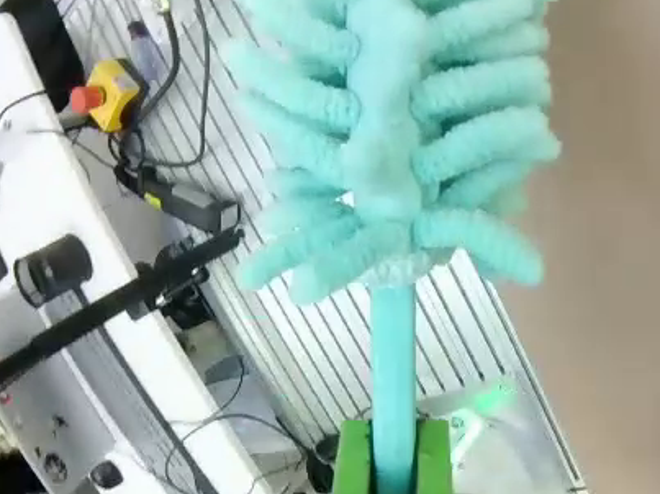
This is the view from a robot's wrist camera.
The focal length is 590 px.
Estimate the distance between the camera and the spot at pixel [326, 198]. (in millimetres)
~112 mm

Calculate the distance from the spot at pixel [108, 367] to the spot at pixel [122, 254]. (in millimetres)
~219 mm

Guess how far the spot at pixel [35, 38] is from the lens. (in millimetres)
~877 mm

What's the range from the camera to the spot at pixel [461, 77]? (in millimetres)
~101 mm

